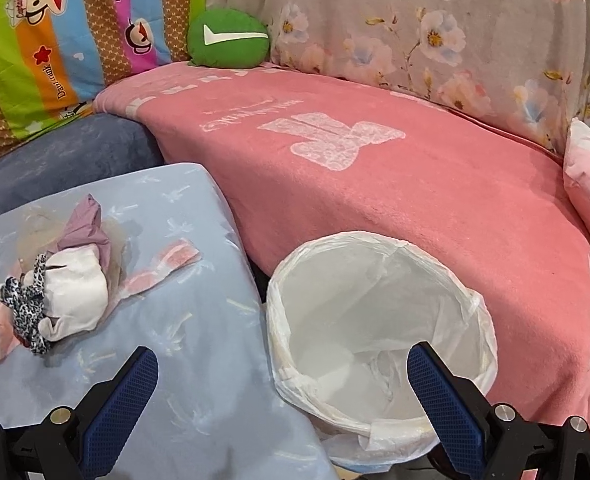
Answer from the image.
pixel (368,98) depth from viewpoint (m)	0.81
pixel (173,222) distance from lens (m)	0.41
pixel (349,187) / pixel (368,98) distance (m)	0.52
pixel (349,187) or pixel (187,157) in front	pixel (349,187)
greater camera distance (pixel (361,395), pixel (536,251))	pixel (361,395)
distance camera to pixel (398,44) (m)	0.81
line length pixel (187,157) to pixel (173,222) (m)	0.28
